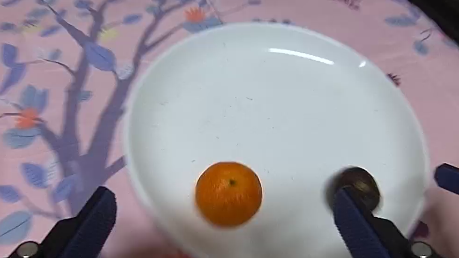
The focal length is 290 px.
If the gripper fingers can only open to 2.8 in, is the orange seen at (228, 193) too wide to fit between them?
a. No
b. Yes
a
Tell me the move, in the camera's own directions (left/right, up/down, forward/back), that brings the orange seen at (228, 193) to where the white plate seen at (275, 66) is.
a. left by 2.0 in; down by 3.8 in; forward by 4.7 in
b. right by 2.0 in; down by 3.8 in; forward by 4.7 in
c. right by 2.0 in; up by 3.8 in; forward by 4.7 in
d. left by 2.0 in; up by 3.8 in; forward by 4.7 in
c
